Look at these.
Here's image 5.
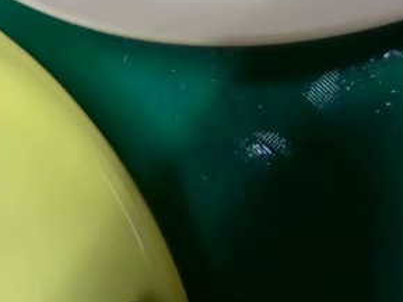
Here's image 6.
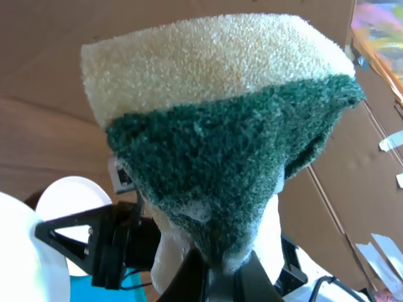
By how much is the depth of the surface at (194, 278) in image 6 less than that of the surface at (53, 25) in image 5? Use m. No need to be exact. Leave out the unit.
0.04

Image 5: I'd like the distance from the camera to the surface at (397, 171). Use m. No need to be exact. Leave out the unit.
0.09

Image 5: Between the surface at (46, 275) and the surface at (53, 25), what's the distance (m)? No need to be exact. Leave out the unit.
0.06

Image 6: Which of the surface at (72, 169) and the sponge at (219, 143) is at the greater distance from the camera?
surface at (72, 169)

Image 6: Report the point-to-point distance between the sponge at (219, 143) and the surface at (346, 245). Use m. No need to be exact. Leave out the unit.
1.12

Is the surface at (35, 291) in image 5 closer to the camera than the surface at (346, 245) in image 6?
Yes.

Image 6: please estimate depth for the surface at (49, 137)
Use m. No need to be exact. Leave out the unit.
0.61

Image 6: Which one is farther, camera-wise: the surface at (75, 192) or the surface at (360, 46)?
surface at (360, 46)

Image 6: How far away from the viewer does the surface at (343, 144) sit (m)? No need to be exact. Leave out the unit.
1.03

